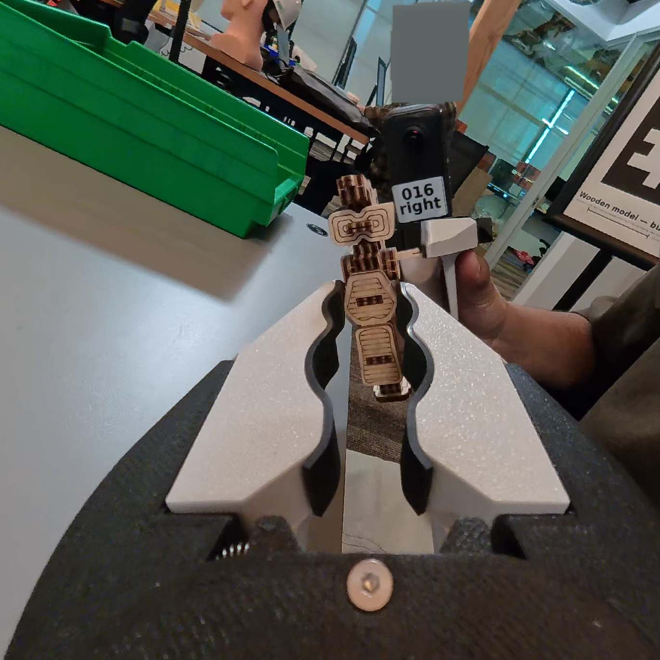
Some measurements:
If you stretched a string from the grey table located at (41, 310) straight to the small wooden model located at (371, 310), how long would it be, in cm?
Going straight from the grey table located at (41, 310) to the small wooden model located at (371, 310) covers 20.3 cm.

How much depth separates the small wooden model located at (371, 310) from the framed sign located at (629, 160), in cm?
Relative to the camera, the framed sign located at (629, 160) is deeper than the small wooden model located at (371, 310) by 41.2 cm.

Would you say the grey table located at (41, 310) is behind the green bin located at (116, 111), depth-wise, from the camera's view? Answer yes or no.
no

What is the depth value of the point at (82, 52), in cm?
The camera sees the point at (82, 52) at a depth of 35.1 cm.

What's the as-the-crow-flies distance from the point at (82, 52) to the framed sign located at (629, 160), in cm?
A straight line from the point at (82, 52) to the framed sign located at (629, 160) would be 70.7 cm long.

